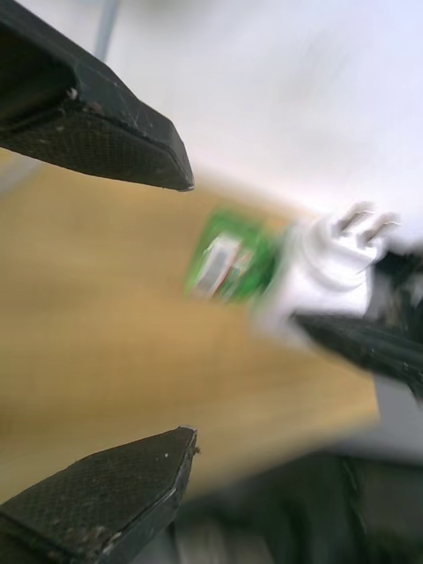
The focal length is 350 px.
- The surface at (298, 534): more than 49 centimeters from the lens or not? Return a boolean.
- True
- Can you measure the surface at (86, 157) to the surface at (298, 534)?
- 105.4 centimeters.
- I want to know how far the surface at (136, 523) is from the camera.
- 6.4 centimeters.
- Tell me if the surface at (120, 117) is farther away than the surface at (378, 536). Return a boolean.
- False
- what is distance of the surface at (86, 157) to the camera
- 7.4 centimeters.
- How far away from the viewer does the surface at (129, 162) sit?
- 7.8 centimeters.
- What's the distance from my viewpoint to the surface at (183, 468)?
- 8.2 centimeters.
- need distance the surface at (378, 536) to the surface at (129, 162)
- 109.7 centimeters.
